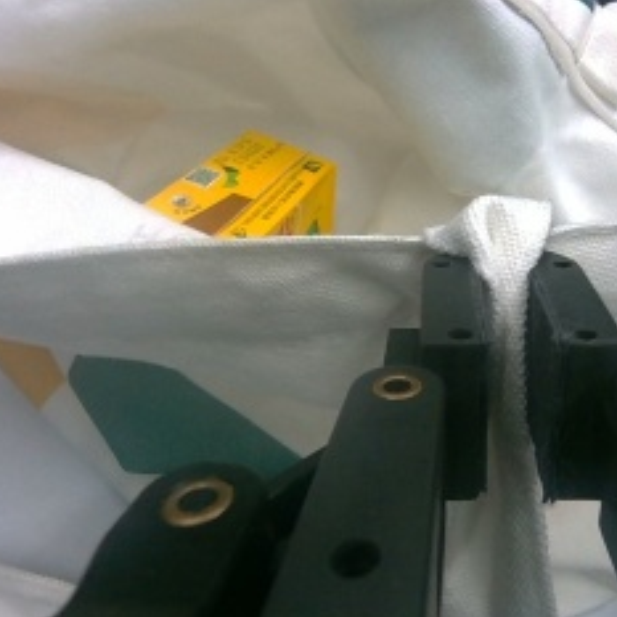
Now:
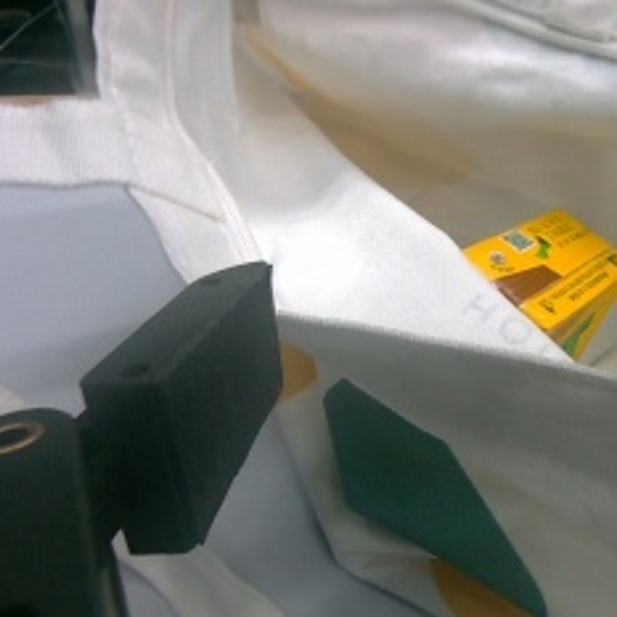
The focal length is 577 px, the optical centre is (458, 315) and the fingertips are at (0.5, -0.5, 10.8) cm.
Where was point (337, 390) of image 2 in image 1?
[76, 370]
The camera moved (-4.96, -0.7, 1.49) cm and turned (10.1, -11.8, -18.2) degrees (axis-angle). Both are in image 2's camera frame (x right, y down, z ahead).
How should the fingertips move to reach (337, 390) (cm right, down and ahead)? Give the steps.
In image 1: (76, 370)
Lens distortion: small
Corrected for the turn = (76, 370) rotated by (-10.1, 11.8, 18.2) degrees = (210, 367)
Shift in x = 210 - 337 = -127 px
Pixels from centre = 210 - 458 = -248 px
Depth = (focal length * move right - pixels from centre * move ahead) / shift = (577 * (-4.96) - (-248) * 1.49) / (-127) = (-2861.92 - (-369.52)) / (-127) = -2492.4 / (-127) = 19.6 cm
Right of the camera = (x - centre x) * depth / focal length = (337 - 458) * 19.6 / 577 = -4.1 cm
Down from the camera = (y - centre y) * depth / focal length = (390 - 315) * 19.6 / 577 = 2.5 cm
Offset = (right, down, depth) - fingertips = (-4.1, 2.5, 19.6) - (0.5, -0.5, 10.8) = (-4.6, 3.0, 8.8) cm
Between the fingers? no
